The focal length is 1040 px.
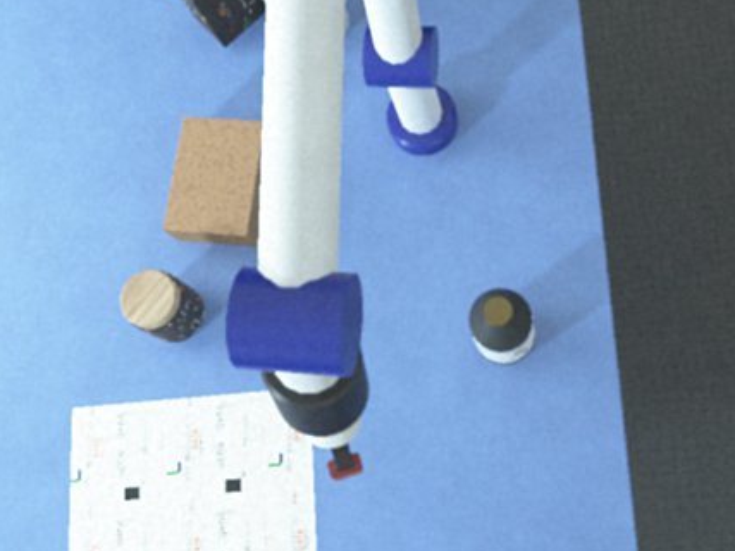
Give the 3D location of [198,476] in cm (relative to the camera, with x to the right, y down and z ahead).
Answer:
(-19.9, 23.7, 125.6)

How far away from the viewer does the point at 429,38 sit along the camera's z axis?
108.4 cm

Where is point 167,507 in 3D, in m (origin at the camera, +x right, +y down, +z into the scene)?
(-0.235, 0.273, 1.254)

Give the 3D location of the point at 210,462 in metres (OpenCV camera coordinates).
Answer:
(-0.185, 0.221, 1.257)

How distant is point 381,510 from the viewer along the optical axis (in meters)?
1.21

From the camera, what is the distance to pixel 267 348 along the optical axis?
2.121ft

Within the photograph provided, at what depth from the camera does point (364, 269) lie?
1280 millimetres

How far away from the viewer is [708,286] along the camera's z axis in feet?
5.95

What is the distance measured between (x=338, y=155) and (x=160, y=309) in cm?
59.2

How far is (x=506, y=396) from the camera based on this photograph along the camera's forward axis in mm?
1213

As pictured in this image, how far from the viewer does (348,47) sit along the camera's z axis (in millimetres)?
1354

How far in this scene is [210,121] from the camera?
1303 millimetres

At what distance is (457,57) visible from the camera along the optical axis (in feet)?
4.34
